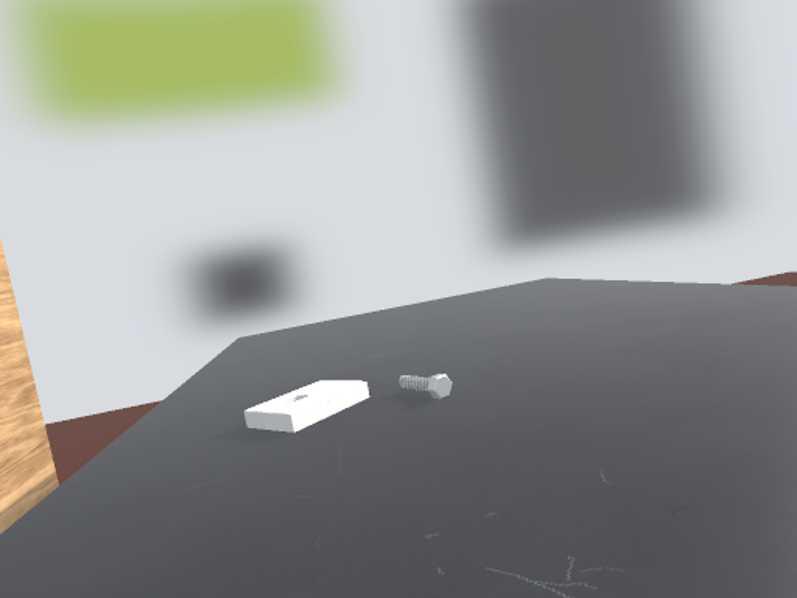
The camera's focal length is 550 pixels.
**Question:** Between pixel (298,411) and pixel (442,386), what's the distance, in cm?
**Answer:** about 8.1 centimetres

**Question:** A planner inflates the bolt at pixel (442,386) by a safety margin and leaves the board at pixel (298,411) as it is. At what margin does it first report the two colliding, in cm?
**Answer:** about 2.0 centimetres

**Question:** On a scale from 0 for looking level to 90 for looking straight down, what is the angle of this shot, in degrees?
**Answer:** about 4°

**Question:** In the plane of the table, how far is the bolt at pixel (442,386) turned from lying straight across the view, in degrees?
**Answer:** about 54°

